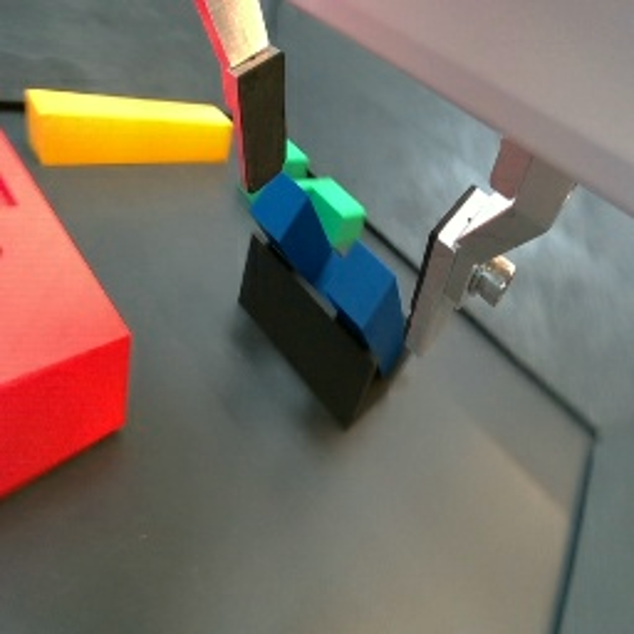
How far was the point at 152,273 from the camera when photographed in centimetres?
29.9

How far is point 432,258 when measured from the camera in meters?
0.107

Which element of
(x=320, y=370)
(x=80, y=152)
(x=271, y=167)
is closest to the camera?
(x=271, y=167)

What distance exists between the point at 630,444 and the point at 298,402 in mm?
296

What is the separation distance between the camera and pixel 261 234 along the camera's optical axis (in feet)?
1.300

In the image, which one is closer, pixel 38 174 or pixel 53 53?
pixel 38 174

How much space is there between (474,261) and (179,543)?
162mm

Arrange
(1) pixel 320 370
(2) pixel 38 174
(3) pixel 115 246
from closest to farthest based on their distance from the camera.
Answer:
(1) pixel 320 370, (3) pixel 115 246, (2) pixel 38 174

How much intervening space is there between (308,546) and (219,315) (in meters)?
0.147

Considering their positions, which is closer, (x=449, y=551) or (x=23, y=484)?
(x=23, y=484)

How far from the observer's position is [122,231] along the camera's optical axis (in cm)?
32.0

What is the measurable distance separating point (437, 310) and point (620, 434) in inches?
13.74

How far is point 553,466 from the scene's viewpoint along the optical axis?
12.65 inches

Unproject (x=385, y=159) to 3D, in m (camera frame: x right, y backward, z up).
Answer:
(0.100, -0.511, 0.159)

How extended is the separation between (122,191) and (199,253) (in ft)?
0.300

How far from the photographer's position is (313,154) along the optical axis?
1.784 ft

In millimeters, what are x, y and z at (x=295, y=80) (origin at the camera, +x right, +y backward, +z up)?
(-21, -586, 273)

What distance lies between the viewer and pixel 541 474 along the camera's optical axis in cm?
30.9

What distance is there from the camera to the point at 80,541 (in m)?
0.170

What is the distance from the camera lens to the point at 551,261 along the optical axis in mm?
423

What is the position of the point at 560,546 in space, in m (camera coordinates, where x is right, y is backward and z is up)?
(0.175, -0.267, -0.118)

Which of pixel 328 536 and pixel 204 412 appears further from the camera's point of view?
pixel 204 412

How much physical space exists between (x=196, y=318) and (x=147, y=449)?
95 mm
